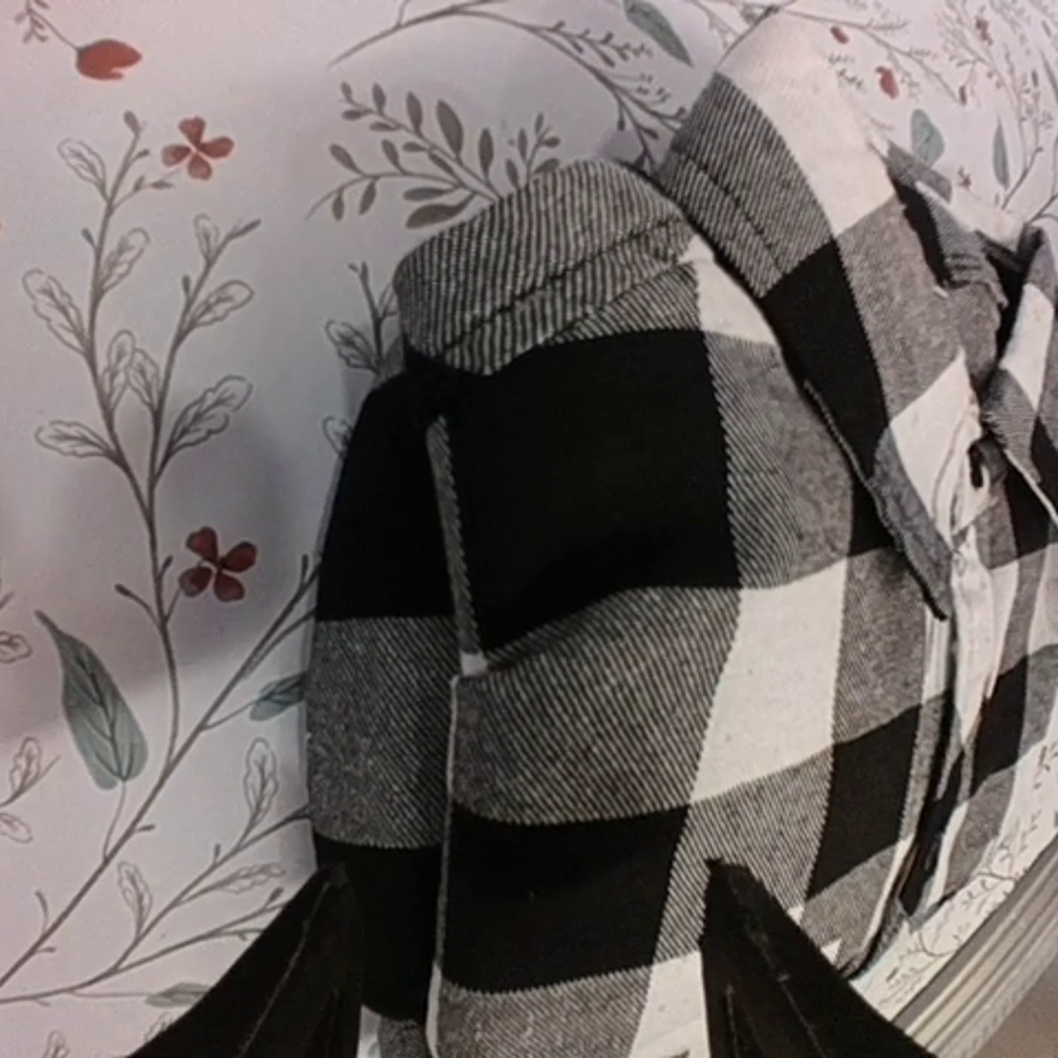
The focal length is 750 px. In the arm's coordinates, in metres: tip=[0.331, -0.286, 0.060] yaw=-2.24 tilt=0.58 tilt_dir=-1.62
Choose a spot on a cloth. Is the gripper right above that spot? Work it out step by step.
Cloth: pixel (702, 571)
Spot straight below the gripper: (523, 887)
Gap right in the picture ~ 0.024 m
Gap up in the picture ~ 0.043 m
Picture right, in the arm's axes = (cos(yaw), sin(yaw)) = (cos(-2.24), sin(-2.24)) = (-0.620, -0.784)
Picture up, in the arm's axes = (-sin(yaw), cos(yaw)) = (0.784, -0.620)
Move = gap right * picture right + gap up * picture up = 0.024 * (-0.620, -0.784) + 0.043 * (0.784, -0.620) = (0.019, -0.045) m
Target = tip + move = (0.331, -0.286) + (0.019, -0.045) = (0.350, -0.331) m
Distance to move = sqrt(0.019**2 + (-0.045)**2) = 0.049 m
Lined up (within 0.02 m)? 0.049 >= 0.02, so no
